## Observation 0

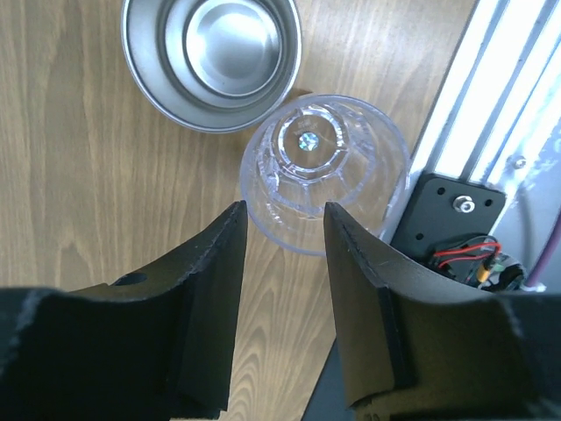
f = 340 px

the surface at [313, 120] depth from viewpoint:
9.7 in
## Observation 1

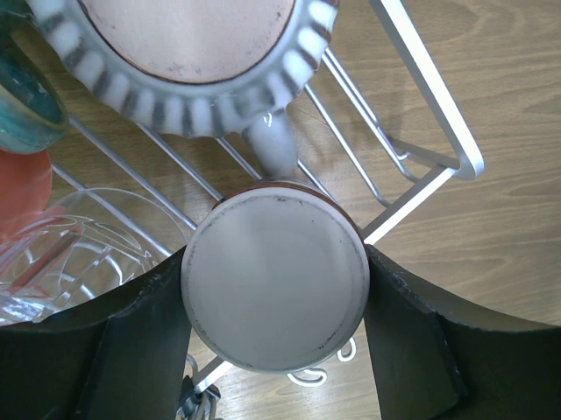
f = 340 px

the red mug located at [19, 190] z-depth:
5.5 in
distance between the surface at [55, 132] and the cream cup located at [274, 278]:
3.7 in
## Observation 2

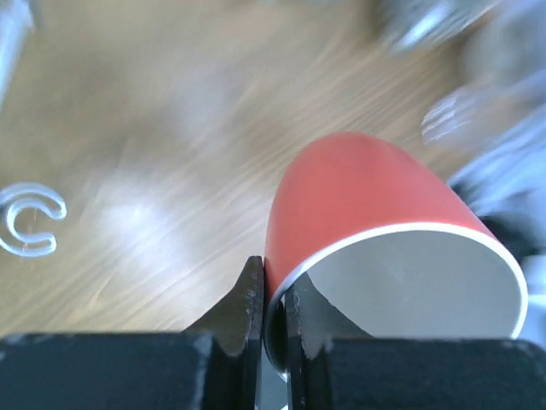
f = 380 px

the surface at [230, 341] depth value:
2.8 in
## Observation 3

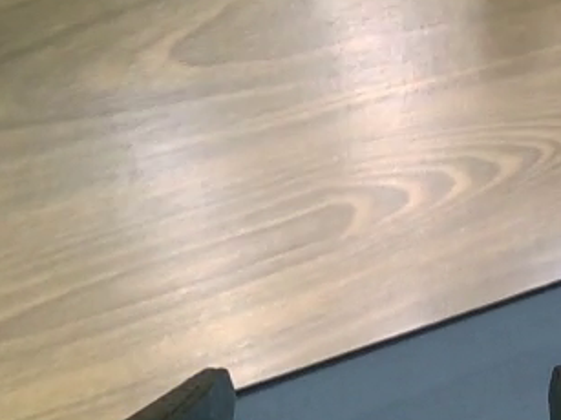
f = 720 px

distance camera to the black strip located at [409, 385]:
13.1 in
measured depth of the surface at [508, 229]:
12.3 in
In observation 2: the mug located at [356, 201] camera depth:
4.6 in
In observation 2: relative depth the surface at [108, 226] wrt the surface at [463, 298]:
8.3 in
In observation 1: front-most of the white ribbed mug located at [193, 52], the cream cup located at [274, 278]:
the white ribbed mug
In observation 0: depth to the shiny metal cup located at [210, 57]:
8.8 in
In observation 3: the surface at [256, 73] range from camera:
10.2 in
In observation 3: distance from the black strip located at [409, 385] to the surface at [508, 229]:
3.5 in
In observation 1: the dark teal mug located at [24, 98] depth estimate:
4.5 in
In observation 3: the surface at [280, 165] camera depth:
10.8 in
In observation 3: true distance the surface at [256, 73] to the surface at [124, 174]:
2.3 in
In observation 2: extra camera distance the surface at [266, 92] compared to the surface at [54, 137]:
2.8 in
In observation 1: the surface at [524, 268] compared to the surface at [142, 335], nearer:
the surface at [142, 335]
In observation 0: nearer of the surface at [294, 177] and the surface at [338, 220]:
the surface at [338, 220]
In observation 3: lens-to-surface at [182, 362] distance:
11.8 in
